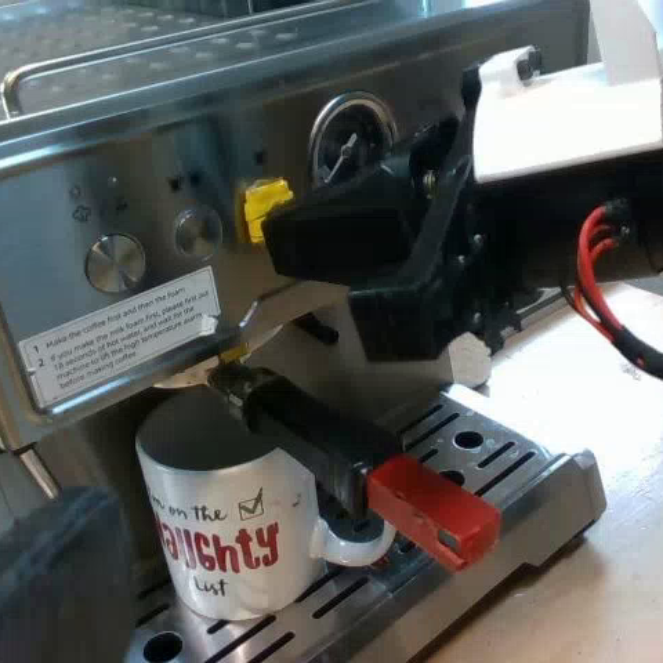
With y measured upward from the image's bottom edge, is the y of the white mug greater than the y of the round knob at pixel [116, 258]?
no
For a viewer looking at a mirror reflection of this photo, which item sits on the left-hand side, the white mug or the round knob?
the white mug
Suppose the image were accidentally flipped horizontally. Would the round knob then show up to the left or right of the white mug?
right
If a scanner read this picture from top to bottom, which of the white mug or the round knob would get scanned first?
the round knob
